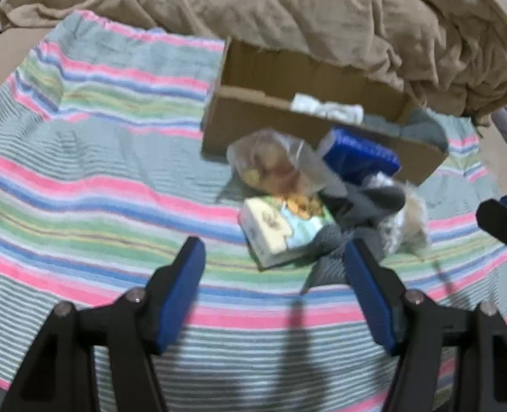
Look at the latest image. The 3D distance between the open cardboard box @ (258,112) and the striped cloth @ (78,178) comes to 159 millimeters.
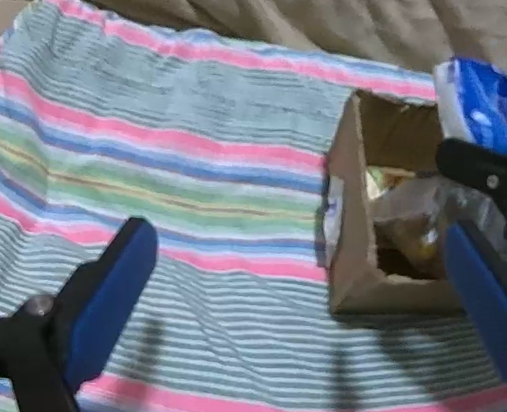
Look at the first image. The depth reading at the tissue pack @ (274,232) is 175 millimeters.
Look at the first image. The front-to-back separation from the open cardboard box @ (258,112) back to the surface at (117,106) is 62 millimeters.
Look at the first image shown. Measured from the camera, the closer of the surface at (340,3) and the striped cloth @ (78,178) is the striped cloth @ (78,178).
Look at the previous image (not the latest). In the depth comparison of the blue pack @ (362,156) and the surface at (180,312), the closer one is the surface at (180,312).
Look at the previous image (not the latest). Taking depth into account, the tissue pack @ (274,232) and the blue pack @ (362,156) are 101 millimeters apart.
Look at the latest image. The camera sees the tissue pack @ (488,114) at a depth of 163 millimeters.
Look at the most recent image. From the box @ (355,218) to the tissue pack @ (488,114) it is 84 millimeters.
